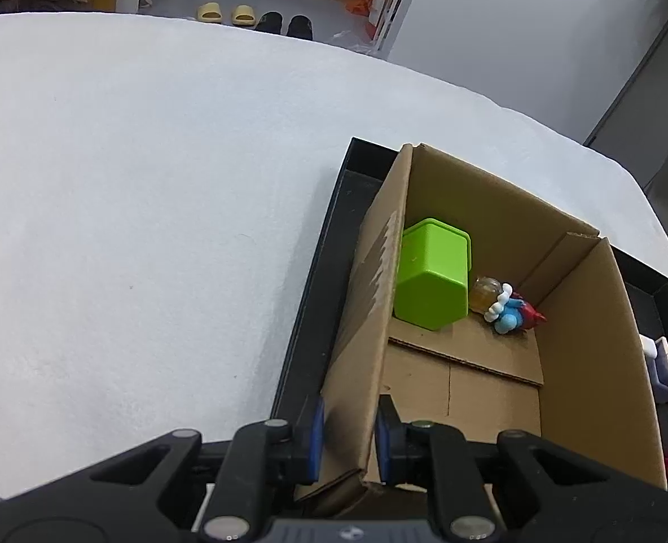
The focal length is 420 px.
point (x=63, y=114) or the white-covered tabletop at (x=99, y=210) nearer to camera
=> the white-covered tabletop at (x=99, y=210)
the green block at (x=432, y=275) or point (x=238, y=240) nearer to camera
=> the green block at (x=432, y=275)
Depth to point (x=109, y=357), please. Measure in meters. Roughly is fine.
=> 0.21 m
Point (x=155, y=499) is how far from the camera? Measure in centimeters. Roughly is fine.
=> 6 cm
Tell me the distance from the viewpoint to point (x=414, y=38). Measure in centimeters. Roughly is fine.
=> 136 cm
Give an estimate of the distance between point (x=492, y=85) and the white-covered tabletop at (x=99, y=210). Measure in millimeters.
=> 1567 mm
